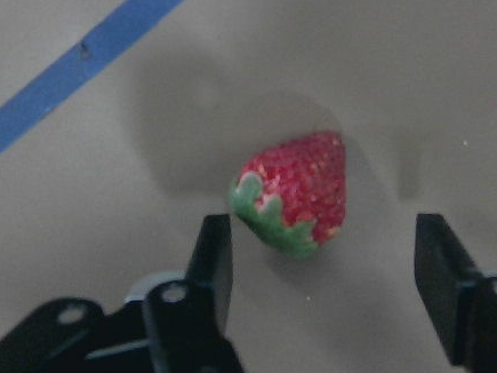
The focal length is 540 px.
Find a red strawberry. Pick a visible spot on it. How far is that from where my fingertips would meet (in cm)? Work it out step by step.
Where the fingertips would meet: pixel (325, 242), depth ≈ 15.9 cm
Red strawberry: pixel (289, 191), depth ≈ 13.9 cm
Forward = object depth − fingertip depth = 13.9 − 15.9 = -2.0 cm
Right of the fingertips ≈ -1.1 cm
Down from the fingertips ≈ -1.8 cm
Distance = √(forward² + right² + down²) = √((-2.0)² + (-1.1)² + (-1.8)²) = 2.9 cm
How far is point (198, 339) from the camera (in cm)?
8.8
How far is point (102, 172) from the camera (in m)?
0.160
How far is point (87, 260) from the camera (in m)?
0.169
